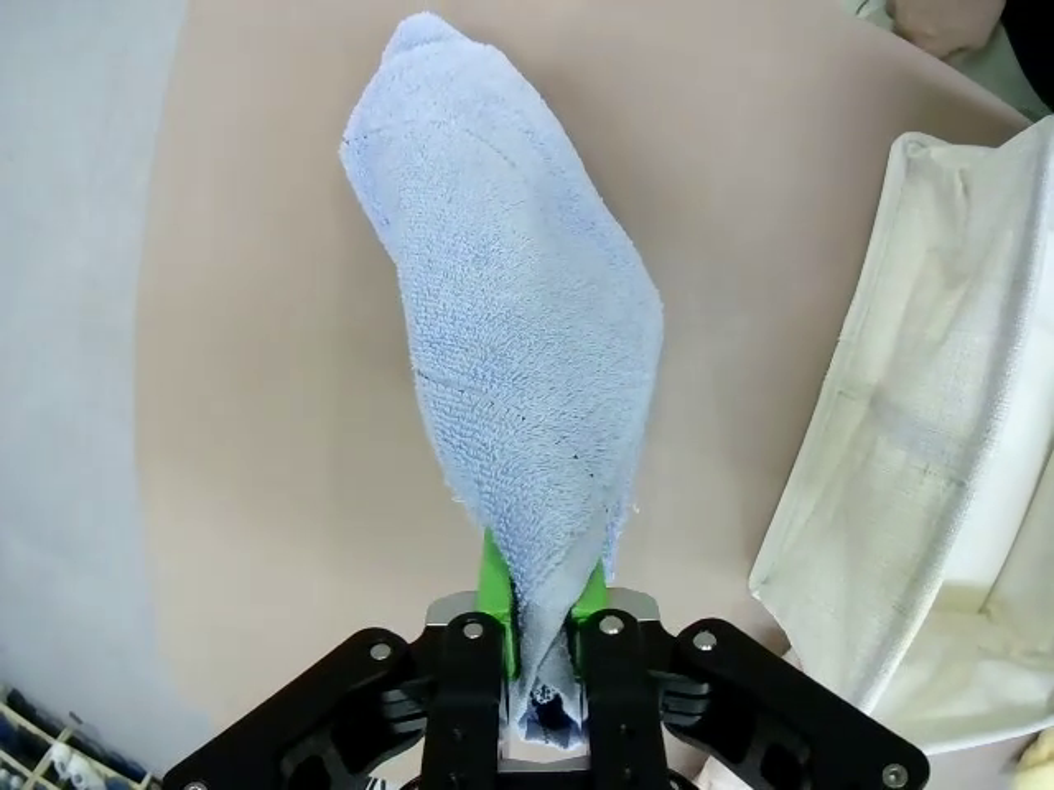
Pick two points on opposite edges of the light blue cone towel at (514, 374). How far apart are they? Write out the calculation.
Real size ≈ 7.0 cm
Endpoints: (421, 403), (660, 331)
Apparent size = √((660 − 421)² + (403 − 331)²) = 250 px
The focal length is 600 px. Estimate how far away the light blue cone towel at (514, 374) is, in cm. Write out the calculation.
Distance from the camera = focal length × real size / apparent size = 600 × 7.0 / 250 = 16.8 cm
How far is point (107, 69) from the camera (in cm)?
90.6
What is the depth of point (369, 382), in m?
0.302
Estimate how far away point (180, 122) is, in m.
0.259
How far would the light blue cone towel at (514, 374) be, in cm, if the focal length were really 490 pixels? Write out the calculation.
Distance from the camera = focal length × real size / apparent size = 490 × 7.0 / 250 = 13.7 cm
